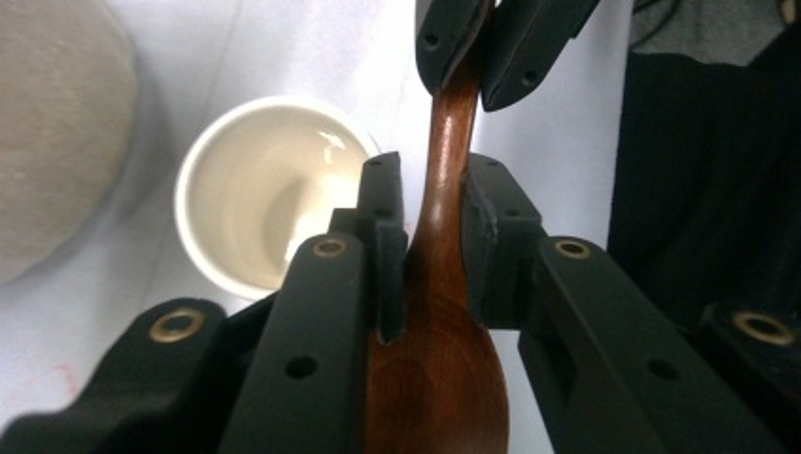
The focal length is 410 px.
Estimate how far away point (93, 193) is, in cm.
16.6
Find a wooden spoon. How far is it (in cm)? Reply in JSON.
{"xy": [437, 405], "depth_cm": 8.7}
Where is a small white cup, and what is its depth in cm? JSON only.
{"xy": [271, 167], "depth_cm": 15.7}
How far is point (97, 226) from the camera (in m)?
0.19
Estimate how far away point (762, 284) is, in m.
0.27
